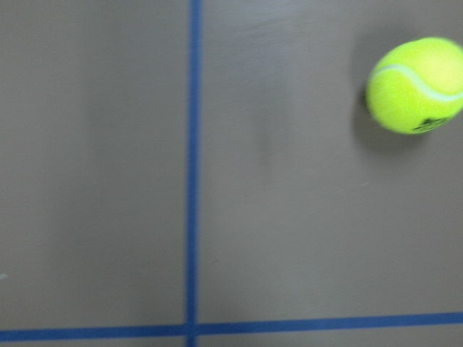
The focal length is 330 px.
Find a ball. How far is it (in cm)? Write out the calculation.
Pixel: (415, 83)
Opposite edges: (414, 40), (414, 133)
Size in pixels = 133 - 40 = 93 px
Actual size: about 6.6 cm
Depth = focal length * actual size / size in pixels = 330 * 6.6 / 93 = 23.4 cm
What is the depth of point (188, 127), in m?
0.284
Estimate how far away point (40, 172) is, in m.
0.283
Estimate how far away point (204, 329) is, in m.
0.287
